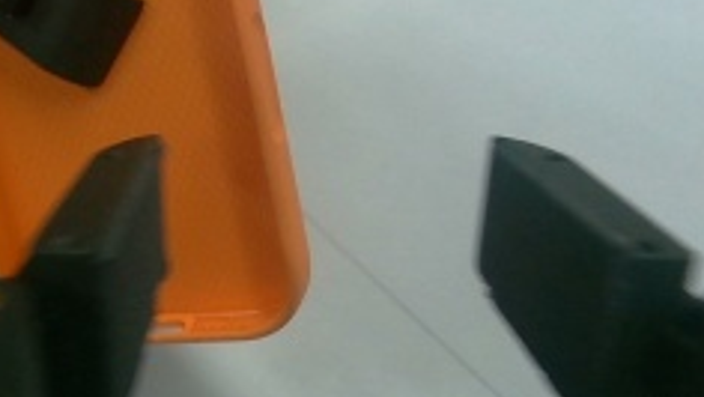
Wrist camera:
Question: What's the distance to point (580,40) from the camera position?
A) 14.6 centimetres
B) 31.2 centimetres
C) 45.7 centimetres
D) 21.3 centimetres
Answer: B

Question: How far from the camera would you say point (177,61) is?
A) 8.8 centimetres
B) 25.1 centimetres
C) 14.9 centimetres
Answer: C

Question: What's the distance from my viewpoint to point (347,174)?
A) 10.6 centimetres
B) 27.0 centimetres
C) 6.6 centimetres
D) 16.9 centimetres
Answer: B

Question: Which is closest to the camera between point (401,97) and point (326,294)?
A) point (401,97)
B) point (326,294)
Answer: B

